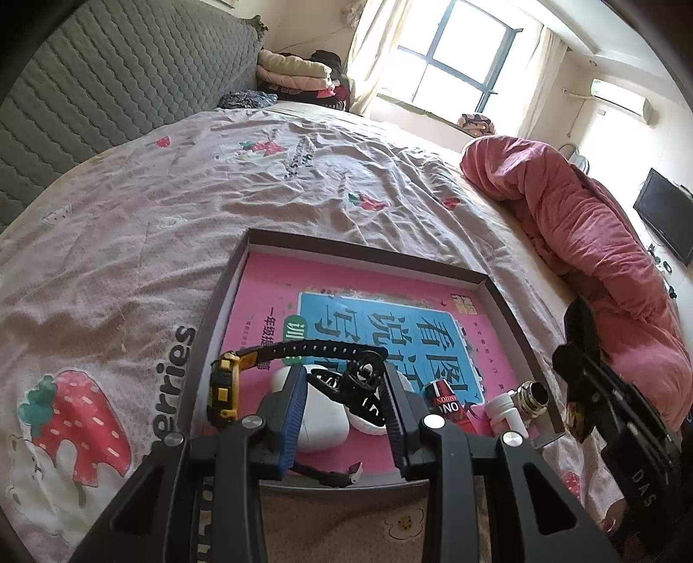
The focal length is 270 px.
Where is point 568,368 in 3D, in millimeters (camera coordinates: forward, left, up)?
(108, -127, -37)

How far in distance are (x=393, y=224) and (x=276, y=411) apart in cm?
36.0

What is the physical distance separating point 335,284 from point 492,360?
188 mm

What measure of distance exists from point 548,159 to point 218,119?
0.991m

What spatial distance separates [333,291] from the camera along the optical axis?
0.262 m

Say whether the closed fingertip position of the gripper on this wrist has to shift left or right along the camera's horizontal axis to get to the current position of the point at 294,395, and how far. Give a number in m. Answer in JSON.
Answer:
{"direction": "left", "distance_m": 0.019}

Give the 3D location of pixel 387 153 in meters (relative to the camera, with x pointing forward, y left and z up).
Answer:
(0.705, -0.130, 0.453)

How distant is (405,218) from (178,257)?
1.161 feet

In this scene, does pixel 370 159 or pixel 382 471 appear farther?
pixel 370 159

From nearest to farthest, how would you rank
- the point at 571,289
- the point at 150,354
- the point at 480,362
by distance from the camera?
the point at 150,354, the point at 480,362, the point at 571,289

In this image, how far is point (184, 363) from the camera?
0.169m

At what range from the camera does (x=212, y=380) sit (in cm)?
12.5

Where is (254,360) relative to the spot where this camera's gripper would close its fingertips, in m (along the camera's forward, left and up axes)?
(0.036, 0.059, -0.003)

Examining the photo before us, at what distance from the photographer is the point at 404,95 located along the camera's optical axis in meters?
2.501

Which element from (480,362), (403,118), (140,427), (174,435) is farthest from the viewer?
(403,118)

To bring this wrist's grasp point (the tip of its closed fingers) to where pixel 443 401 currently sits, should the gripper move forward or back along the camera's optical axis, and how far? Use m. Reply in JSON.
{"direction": "forward", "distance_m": 0.058}

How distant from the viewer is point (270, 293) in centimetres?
23.8

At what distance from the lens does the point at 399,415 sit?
0.084 meters

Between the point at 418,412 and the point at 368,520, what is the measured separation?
11.6 centimetres

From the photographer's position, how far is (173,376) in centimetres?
15.9

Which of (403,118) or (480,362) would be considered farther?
(403,118)

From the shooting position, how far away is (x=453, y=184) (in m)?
0.590

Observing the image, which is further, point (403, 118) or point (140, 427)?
point (403, 118)

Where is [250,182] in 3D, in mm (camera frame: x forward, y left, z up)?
(373, 150, 193)

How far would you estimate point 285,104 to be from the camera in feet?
3.841

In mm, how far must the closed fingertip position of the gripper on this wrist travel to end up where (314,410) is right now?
41

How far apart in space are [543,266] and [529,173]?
29.8cm
